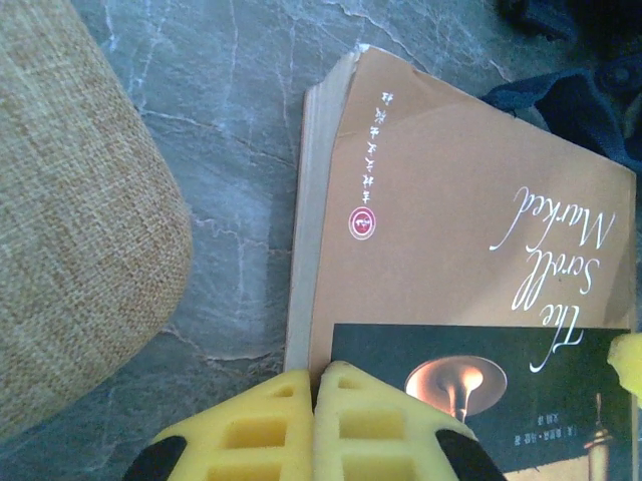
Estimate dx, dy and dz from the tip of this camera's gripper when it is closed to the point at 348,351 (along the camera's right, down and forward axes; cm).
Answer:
(0.7, -0.8, 0.1)

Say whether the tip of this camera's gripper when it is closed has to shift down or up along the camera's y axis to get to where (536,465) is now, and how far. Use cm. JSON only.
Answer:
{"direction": "down", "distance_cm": 3.8}

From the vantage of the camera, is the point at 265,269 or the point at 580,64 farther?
the point at 580,64

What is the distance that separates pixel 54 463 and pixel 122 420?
0.01 meters

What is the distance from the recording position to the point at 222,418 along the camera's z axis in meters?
0.07

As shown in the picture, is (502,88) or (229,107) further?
(502,88)

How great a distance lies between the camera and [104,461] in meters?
0.08

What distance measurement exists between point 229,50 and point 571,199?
0.12 m

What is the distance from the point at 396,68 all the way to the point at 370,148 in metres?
0.02

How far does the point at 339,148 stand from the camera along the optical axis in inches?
3.65

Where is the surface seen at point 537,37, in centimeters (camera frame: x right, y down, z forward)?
(9.0, -8.4, 16.0)

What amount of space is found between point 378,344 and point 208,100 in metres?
0.07

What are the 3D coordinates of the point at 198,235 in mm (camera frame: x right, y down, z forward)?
(-28, -1, 94)

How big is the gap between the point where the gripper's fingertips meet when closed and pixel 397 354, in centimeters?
2.2

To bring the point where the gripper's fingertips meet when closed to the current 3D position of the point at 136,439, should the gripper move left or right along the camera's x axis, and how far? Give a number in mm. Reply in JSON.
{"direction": "left", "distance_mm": 40}

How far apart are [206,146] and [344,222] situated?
0.04 m

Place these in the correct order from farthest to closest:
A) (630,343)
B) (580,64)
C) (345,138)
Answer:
(580,64)
(630,343)
(345,138)

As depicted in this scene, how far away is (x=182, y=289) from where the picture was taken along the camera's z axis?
70 millimetres

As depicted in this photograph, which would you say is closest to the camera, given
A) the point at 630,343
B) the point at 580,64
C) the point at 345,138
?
the point at 345,138

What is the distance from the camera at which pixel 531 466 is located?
0.12m

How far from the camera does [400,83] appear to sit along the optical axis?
0.10m

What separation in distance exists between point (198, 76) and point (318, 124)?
0.03 metres

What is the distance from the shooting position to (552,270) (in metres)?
0.13

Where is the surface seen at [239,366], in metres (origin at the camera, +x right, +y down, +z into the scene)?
(-0.019, 0.031, 0.097)

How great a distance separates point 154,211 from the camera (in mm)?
65

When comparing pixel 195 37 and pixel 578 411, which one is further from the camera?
pixel 578 411

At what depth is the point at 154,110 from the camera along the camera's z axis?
3.57 inches
